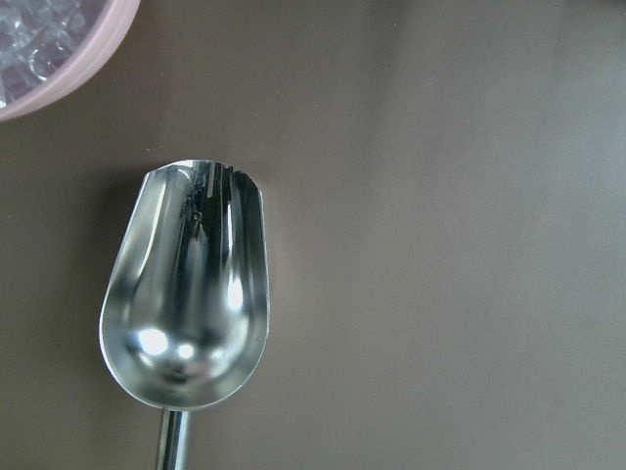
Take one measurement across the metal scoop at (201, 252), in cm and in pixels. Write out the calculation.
Real span: about 14.9 cm
Edges: (162, 411), (223, 165)
Span in pixels = sqrt((223 - 162)^2 + (411 - 165)^2) = 253 px
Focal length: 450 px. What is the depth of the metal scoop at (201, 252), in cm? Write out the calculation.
Depth = focal length * real span / span in pixels = 450 * 14.9 / 253 = 26.5 cm
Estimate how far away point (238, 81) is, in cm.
28.1
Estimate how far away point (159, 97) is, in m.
0.281
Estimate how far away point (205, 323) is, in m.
0.282
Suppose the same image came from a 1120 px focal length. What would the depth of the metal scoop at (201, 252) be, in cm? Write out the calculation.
Depth = focal length * real span / span in pixels = 1120 * 14.9 / 253 = 66.0 cm
